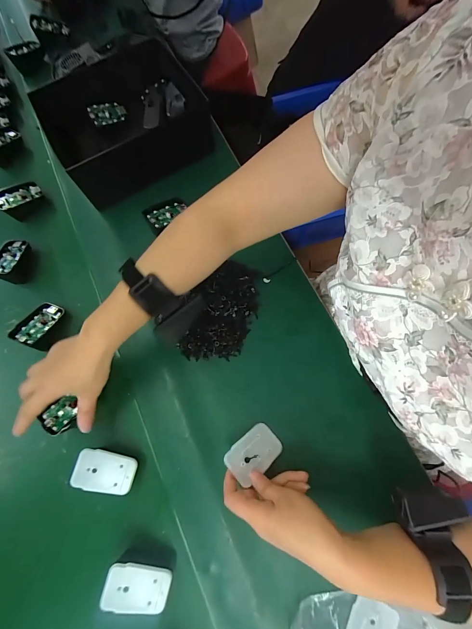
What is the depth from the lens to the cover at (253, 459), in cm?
34.0
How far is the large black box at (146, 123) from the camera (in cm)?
46.1
